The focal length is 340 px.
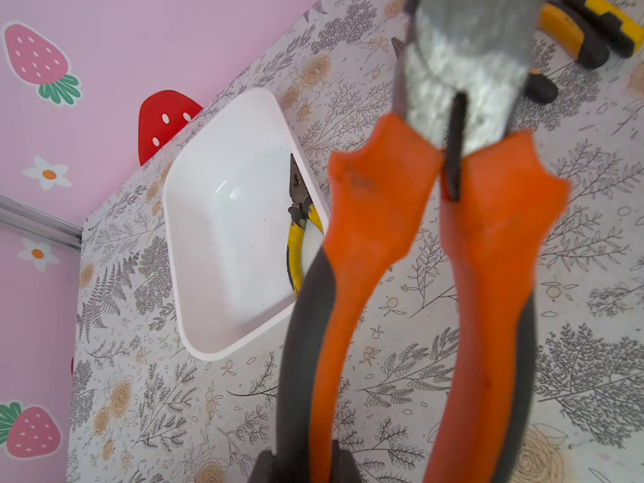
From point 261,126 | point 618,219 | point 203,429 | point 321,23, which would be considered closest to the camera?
point 618,219

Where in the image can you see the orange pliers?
[491, 267]

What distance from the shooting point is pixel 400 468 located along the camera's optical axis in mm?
222

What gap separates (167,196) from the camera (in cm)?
37.3

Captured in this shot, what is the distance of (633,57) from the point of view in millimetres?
240

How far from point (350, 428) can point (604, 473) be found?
0.148 meters

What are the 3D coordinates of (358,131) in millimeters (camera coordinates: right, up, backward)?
(34, 97, -339)

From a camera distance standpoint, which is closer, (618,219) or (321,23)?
(618,219)

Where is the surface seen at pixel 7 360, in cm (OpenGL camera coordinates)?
(-46.9, -16.7, -49.1)

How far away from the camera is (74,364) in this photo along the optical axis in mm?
471

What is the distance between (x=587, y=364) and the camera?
195 millimetres

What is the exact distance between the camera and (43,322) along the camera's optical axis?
0.550 metres

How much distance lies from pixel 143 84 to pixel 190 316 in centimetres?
37.0

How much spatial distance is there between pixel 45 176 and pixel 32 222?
0.288 ft

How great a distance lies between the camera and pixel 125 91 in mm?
507

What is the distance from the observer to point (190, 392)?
0.341 meters

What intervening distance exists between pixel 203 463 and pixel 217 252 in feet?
0.642

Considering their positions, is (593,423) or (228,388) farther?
(228,388)
